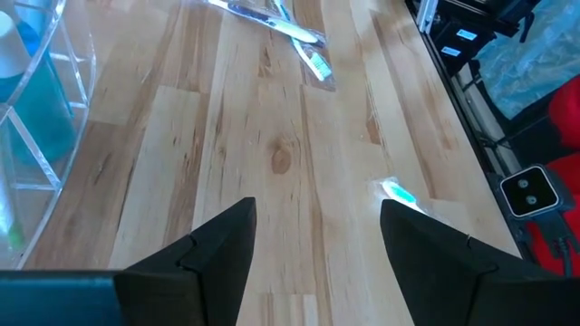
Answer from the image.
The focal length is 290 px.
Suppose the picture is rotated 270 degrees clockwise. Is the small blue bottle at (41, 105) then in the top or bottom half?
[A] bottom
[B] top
A
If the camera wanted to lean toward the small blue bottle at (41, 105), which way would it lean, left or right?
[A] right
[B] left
B
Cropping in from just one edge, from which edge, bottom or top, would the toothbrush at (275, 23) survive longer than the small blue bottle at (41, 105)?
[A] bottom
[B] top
A
